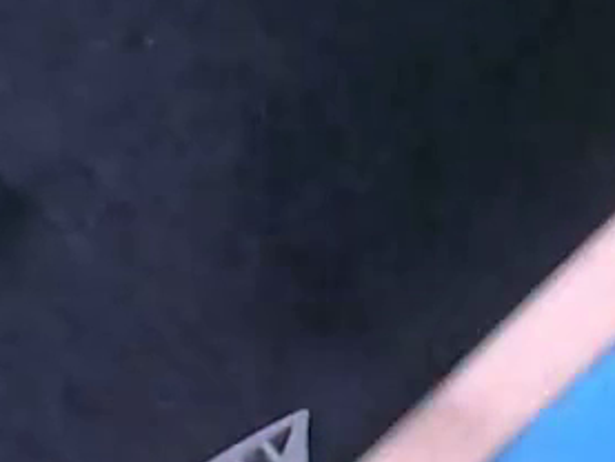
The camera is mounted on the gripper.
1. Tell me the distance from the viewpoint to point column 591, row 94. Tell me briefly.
4.9 inches, roughly.
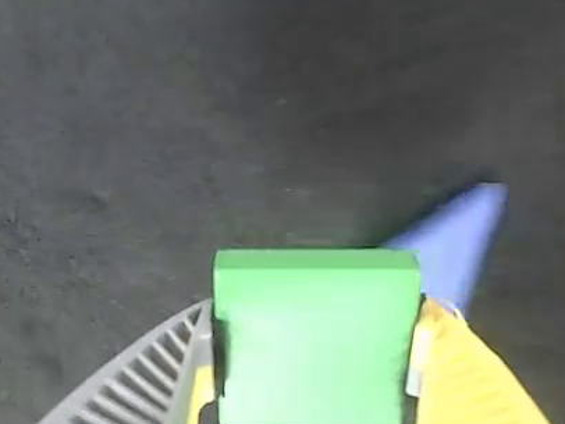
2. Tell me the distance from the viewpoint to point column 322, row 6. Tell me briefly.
5.7 inches, roughly.
